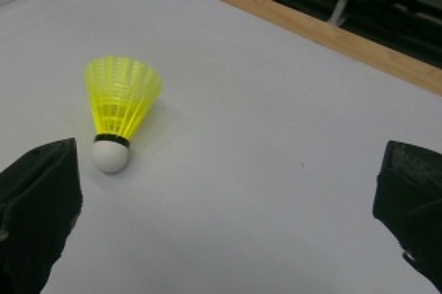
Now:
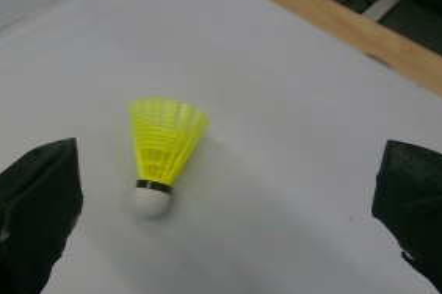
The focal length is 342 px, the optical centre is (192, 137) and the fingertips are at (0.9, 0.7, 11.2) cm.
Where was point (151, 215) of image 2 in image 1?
[111, 167]
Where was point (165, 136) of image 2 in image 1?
[119, 91]
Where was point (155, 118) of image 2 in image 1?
[109, 74]
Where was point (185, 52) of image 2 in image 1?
[138, 38]
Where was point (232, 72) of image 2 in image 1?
[184, 53]
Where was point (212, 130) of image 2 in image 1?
[166, 98]
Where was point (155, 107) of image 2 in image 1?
[108, 65]
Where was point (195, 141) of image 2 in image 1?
[149, 99]
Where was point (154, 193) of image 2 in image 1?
[112, 144]
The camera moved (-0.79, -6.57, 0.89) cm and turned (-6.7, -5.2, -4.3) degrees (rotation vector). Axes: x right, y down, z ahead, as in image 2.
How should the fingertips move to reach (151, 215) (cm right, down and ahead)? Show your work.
Same point in image 1: (111, 167)
Lens distortion: small
With the camera's turn undone = (111, 167) rotated by (6.7, 5.2, 4.3) degrees = (143, 122)
Shift in y = 122 - 215 = -93 px
Pixels from centre = 122 - 137 = -15 px
Depth = (focal length * move down - pixels from centre * move ahead) / shift = (342 * (-6.57) - (-15) * 0.89) / (-93) = (-2246.94 - (-13.35)) / (-93) = -2233.59 / (-93) = 24.0 cm
Right of the camera = (x - centre x) * depth / focal length = (151 - 192) * 24.0 / 342 = -2.9 cm
Down from the camera = (y - centre y) * depth / focal length = (215 - 137) * 24.0 / 342 = 5.5 cm
From the fingertips = (right, down, depth) - fingertips = (-2.9, 5.5, 24.0) - (0.9, 0.7, 11.2) = (-3.8, 4.8, 12.8) cm
Is that point where the fingertips would close? no
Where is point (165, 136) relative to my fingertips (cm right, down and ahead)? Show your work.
Same point in image 1: (119, 91)
Lens distortion: small
With the camera's turn undone = (119, 91) rotated by (6.7, 5.2, 4.3) degrees = (155, 46)
Shift in y = 46 - 136 = -90 px
Pixels from centre = 46 - 137 = -91 px
Depth = (focal length * move down - pixels from centre * move ahead) / shift = (342 * (-6.57) - (-91) * 0.89) / (-90) = (-2246.94 - (-80.99)) / (-90) = -2165.95 / (-90) = 24.1 cm
Right of the camera = (x - centre x) * depth / focal length = (165 - 192) * 24.1 / 342 = -1.9 cm
Down from the camera = (y - centre y) * depth / focal length = (136 - 137) * 24.1 / 342 = -0.1 cm
From the fingertips = (right, down, depth) - fingertips = (-1.9, -0.1, 24.1) - (0.9, 0.7, 11.2) = (-2.8, -0.8, 12.9) cm
Is that point where the fingertips would close? no
